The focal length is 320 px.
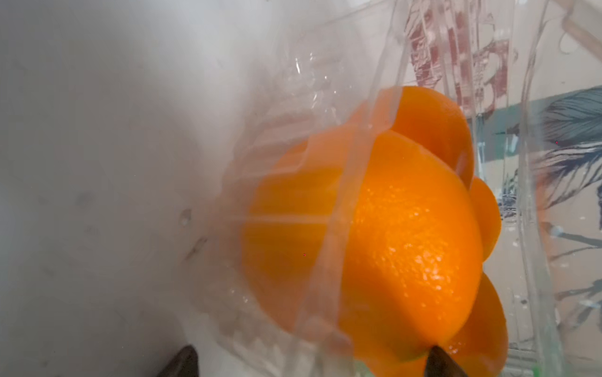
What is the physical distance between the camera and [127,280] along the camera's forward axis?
0.087 m

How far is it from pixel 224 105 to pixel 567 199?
588 mm

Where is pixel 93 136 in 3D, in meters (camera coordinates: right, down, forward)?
(-0.053, -0.013, 0.082)

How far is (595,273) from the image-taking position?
22.30 inches

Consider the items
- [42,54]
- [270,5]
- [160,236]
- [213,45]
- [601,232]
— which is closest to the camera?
[42,54]

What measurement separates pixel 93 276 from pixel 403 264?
8.0 cm

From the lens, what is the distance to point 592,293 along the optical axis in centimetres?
59.8

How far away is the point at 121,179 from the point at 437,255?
0.089 m

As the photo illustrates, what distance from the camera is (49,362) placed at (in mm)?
72

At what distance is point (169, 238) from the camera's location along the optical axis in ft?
0.322

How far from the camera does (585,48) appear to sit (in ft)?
1.177

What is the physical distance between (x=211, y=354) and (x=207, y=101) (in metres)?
0.082

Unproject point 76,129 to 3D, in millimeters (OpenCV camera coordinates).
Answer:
(-55, -14, 79)

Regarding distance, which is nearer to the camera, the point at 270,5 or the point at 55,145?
the point at 55,145

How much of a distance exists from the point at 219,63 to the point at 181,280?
2.93 inches

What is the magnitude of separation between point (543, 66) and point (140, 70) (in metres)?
0.471

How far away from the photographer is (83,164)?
0.080m

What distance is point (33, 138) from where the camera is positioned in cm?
7.2

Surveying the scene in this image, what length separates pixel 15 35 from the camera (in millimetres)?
70

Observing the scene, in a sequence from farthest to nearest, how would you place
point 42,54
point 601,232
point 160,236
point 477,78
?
point 601,232 → point 477,78 → point 160,236 → point 42,54

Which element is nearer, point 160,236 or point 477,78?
point 160,236

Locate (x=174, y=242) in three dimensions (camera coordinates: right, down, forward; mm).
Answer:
(-39, 16, 100)

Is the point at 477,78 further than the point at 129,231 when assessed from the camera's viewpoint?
Yes
